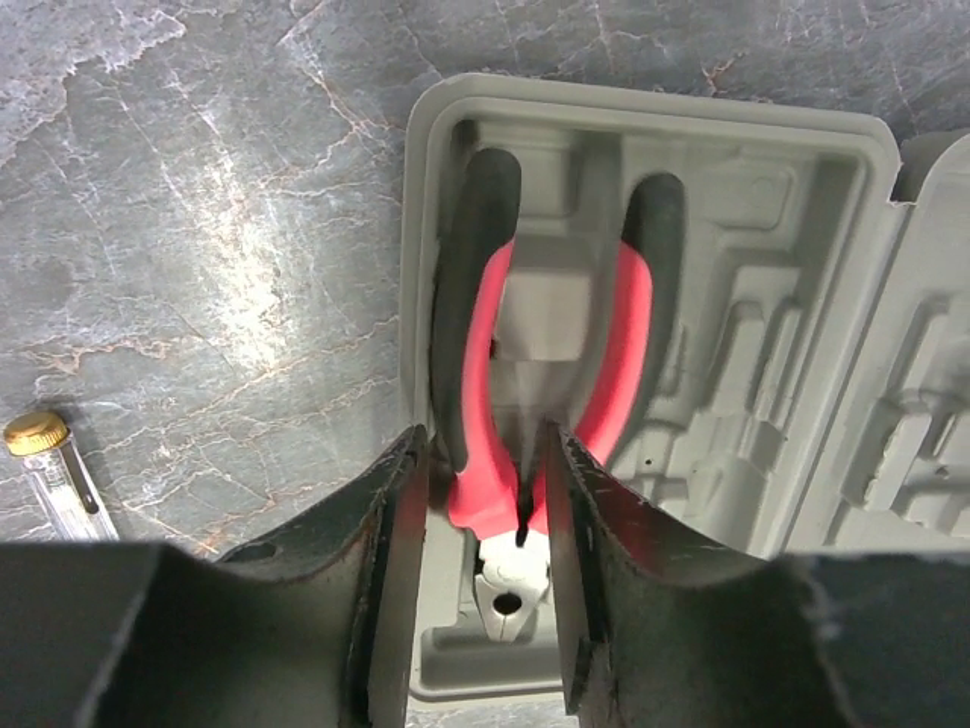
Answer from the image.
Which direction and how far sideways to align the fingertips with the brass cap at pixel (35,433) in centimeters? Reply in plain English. Compared with the fingertips, the brass cap at pixel (35,433) sits off to the side by 11.9 centimetres to the left.
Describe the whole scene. An open grey moulded case lies on a grey stone-patterned surface, with a red and black handled hand tool in it. Two dark gripper fingers reach in from the bottom of the view over the tool. To the left is a small clear tube with a gold-coloured cap.
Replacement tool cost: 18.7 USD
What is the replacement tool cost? 18.7 USD
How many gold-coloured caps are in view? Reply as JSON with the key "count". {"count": 1}
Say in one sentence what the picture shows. A gripper is positioned over a plier-like tool in an open moulded case, with a small capped vial off to the left.
